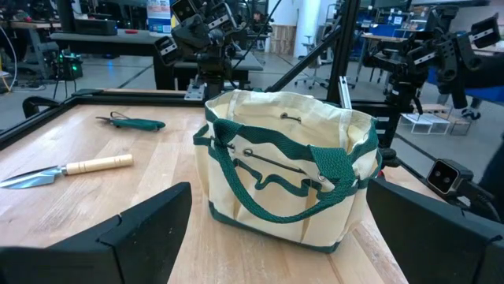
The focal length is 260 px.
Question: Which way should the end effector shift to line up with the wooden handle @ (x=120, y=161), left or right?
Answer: Left

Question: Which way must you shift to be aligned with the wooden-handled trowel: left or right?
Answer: Left

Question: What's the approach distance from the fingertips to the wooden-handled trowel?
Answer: Approximately 232 millimetres

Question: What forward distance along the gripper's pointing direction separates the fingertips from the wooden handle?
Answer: Approximately 283 millimetres

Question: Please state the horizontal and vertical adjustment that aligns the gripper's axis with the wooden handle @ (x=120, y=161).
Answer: 231 millimetres to the left / 113 millimetres down

